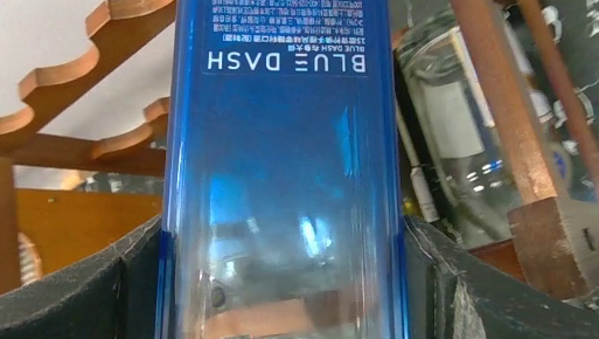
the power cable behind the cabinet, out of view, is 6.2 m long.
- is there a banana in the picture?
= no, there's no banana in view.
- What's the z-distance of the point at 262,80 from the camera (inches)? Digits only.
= 5.2
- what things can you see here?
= a blue bottle, clear glass bottles, wooden racks, dark gripper fingers
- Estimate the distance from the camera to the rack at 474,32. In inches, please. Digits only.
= 7.3
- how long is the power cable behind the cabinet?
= 6.2 m
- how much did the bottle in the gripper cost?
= i can't tell its price from the photo.
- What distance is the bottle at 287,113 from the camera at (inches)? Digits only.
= 5.1
